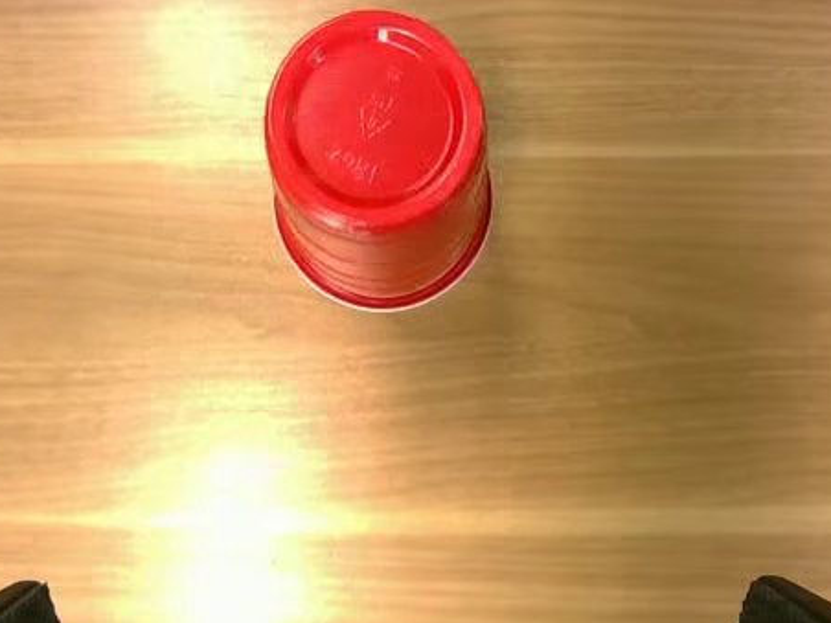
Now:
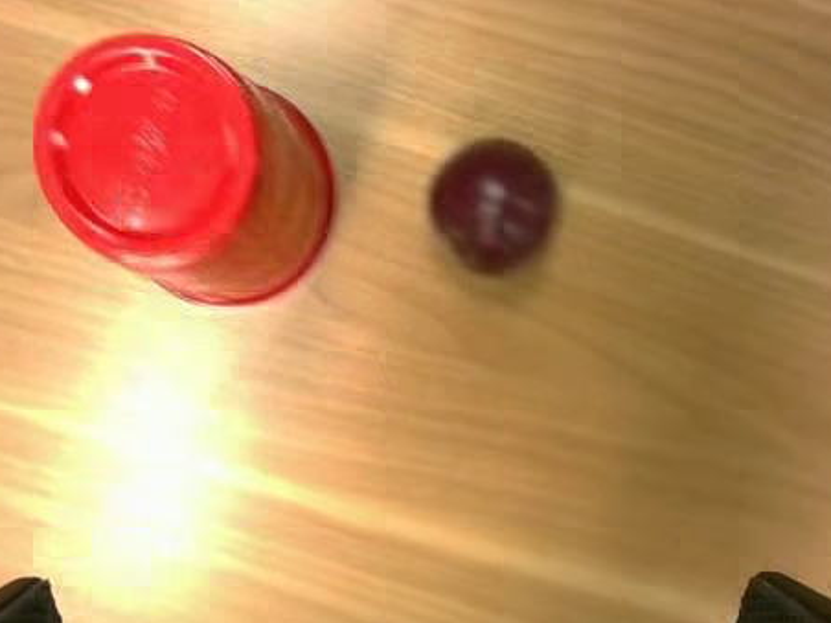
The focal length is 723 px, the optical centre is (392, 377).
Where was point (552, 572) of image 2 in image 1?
[560, 523]
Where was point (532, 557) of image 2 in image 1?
[535, 514]
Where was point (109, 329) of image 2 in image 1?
[61, 415]
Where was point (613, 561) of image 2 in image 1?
[618, 494]
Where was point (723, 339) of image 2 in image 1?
[651, 240]
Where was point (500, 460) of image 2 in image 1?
[471, 427]
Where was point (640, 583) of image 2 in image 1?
[654, 508]
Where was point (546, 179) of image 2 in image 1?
hidden
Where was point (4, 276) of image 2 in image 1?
out of view
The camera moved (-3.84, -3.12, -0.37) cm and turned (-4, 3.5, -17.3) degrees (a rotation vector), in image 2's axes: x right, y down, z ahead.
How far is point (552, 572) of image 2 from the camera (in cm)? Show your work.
In image 1: (560, 523)
Lens distortion: small
Without the rotation = (560, 523) rotated by (4, -3.5, 17.3) degrees = (471, 506)
Parallax in x = 471 - 552 = -81 px
Pixels from centre = 471 - 392 = 79 px
Depth = (focal length × move right - pixels from centre × move ahead) / parallax = (723 × (-3.84) - 79 × (-0.37)) / (-81) = (-2776.32 - (-29.23)) / (-81) = -2747.09 / (-81) = 33.9 cm
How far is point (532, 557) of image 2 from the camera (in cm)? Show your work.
In image 1: (535, 514)
Lens distortion: small
Without the rotation = (535, 514) rotated by (4, -3.5, 17.3) degrees = (450, 491)
Parallax in x = 450 - 532 = -82 px
Pixels from centre = 450 - 392 = 58 px
Depth = (focal length × move right - pixels from centre × move ahead) / parallax = (723 × (-3.84) - 58 × (-0.37)) / (-82) = (-2776.32 - (-21.46)) / (-82) = -2754.86 / (-82) = 33.6 cm
